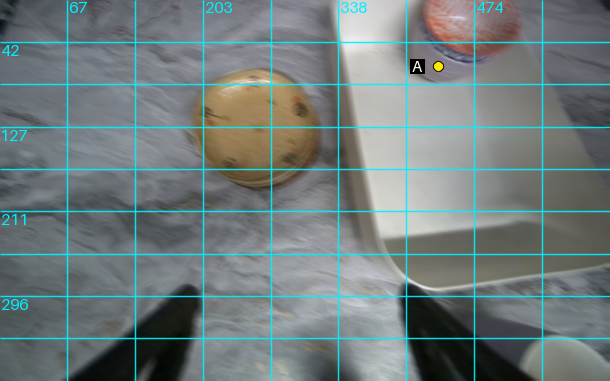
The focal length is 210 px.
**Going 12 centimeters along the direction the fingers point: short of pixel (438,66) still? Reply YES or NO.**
YES

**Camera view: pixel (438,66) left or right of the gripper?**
From what I can see, right.

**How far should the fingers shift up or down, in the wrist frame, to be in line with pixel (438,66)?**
8.5 centimeters up in the wrist view.

